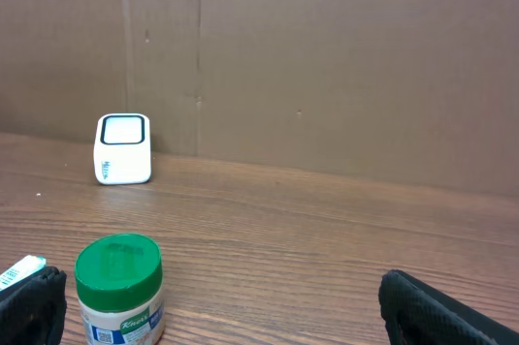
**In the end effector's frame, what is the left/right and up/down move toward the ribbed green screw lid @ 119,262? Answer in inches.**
left: 3.4 inches / down: 3.9 inches

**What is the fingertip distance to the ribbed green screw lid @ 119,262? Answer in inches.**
7.1 inches

